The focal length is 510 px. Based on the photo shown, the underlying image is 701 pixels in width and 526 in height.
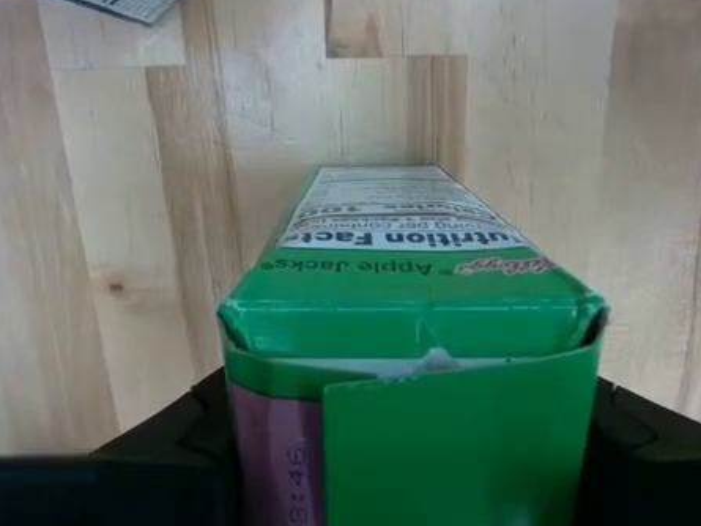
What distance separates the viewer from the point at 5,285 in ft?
0.597

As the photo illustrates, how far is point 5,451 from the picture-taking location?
0.667 ft

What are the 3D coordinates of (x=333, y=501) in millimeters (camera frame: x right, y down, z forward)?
(-2, 27, 58)

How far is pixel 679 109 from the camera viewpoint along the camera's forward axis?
16.0cm

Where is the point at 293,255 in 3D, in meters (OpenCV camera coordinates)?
(-0.008, -0.001, 0.071)

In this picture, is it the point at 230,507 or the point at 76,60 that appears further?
the point at 76,60

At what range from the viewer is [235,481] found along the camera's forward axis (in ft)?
0.211

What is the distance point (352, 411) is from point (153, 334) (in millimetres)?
151

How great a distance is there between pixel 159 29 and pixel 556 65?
0.122 metres

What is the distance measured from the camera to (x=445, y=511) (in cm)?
5.9

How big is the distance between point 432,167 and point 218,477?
0.123 metres

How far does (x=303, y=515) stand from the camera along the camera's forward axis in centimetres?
6.1

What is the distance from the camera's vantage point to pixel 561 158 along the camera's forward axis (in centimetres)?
16.5

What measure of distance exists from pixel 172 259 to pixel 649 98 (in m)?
0.164

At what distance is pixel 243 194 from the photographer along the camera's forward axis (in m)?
0.170

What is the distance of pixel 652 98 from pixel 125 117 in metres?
0.167

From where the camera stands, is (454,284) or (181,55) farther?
(181,55)

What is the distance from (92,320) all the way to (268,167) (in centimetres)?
8.7

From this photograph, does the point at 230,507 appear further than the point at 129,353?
No

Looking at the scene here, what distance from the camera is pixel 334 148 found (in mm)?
165

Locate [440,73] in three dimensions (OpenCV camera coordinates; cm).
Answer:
(2.8, -5.8, 15.8)
